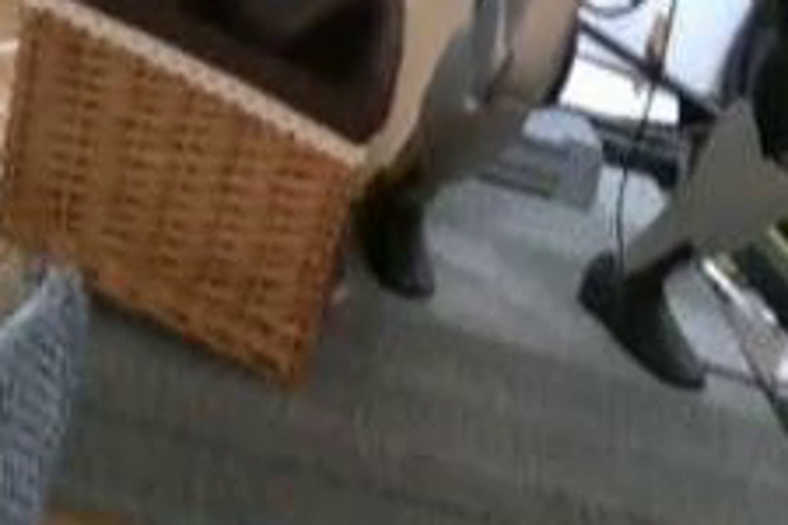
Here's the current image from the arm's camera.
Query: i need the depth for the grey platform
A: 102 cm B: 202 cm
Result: A
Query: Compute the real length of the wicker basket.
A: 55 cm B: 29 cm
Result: B
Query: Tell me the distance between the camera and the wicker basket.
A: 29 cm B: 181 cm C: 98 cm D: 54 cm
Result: C
